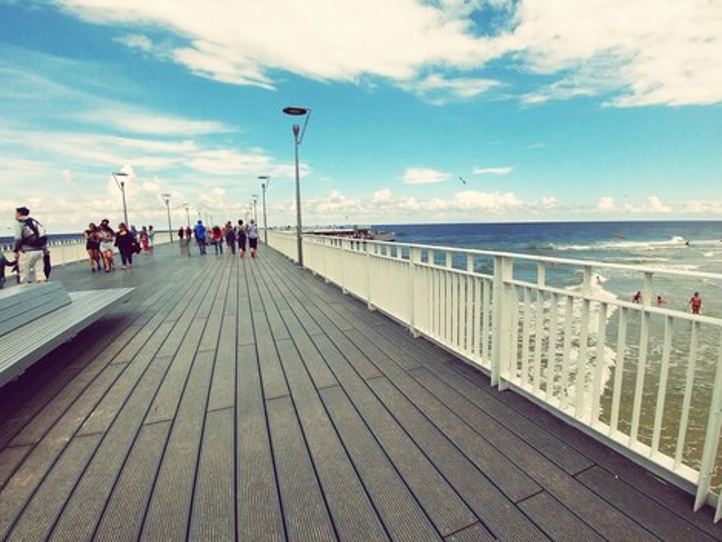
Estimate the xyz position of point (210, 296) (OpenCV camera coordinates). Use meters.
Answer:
(-2.79, 0.49, 7.96)

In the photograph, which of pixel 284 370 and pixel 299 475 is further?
pixel 284 370

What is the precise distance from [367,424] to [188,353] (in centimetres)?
253

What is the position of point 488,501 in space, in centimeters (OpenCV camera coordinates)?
(67, 119, 205)

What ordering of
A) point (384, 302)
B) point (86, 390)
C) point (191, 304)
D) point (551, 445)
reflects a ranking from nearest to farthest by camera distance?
point (551, 445) < point (86, 390) < point (384, 302) < point (191, 304)

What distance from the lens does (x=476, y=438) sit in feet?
8.58

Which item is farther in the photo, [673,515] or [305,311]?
[305,311]

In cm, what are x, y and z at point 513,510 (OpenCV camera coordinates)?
(77, 121, 198)

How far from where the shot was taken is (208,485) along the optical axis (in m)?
2.31

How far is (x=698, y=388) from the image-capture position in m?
8.10

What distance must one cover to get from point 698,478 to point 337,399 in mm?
2327

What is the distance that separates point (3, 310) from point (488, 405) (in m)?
4.50

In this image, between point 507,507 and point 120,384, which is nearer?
point 507,507

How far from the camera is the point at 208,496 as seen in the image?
2.23 meters

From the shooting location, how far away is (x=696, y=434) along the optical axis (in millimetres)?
6124

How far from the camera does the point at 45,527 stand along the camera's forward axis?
208cm

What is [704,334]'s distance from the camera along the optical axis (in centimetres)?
1285

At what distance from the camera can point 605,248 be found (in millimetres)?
56433

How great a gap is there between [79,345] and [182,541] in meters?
3.91

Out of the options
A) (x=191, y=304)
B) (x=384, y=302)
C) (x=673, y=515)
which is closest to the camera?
(x=673, y=515)

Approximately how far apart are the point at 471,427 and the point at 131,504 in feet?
6.60

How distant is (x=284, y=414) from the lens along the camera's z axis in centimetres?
305

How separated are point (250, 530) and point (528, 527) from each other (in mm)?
1322
